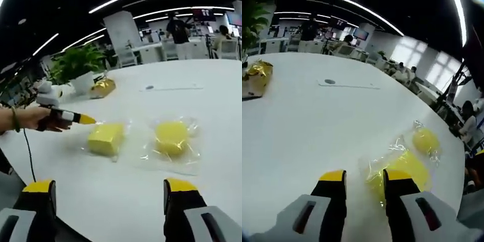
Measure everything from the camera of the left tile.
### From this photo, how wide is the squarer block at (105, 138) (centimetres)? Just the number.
9.1

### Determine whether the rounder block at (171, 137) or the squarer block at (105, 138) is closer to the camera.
rounder block

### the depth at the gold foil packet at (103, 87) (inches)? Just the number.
26.3

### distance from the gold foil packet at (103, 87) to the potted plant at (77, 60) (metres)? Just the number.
0.262

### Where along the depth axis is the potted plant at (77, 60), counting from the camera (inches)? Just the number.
28.5

